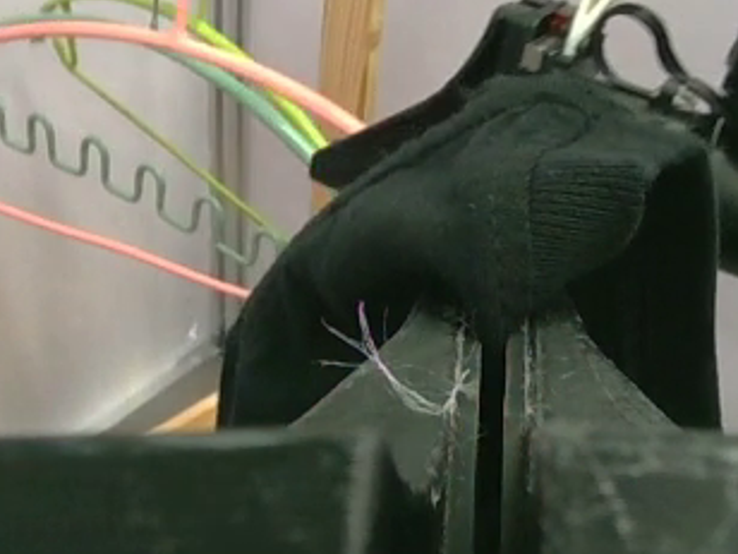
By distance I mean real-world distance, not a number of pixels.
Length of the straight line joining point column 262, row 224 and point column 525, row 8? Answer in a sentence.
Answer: A string stretched from point column 262, row 224 to point column 525, row 8 would measure 28.2 in.
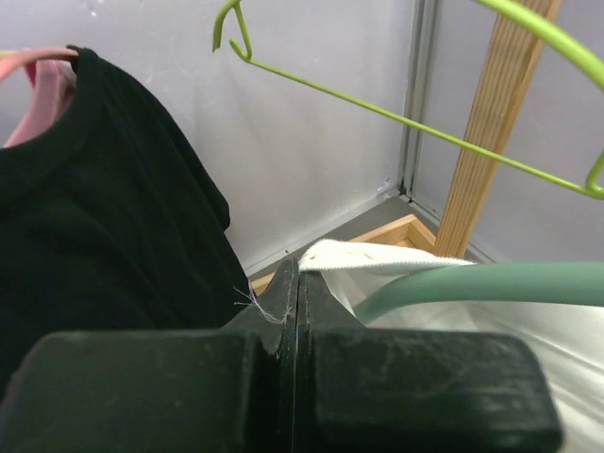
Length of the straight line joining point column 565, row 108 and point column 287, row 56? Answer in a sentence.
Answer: A string stretched from point column 565, row 108 to point column 287, row 56 would measure 14.6 in.
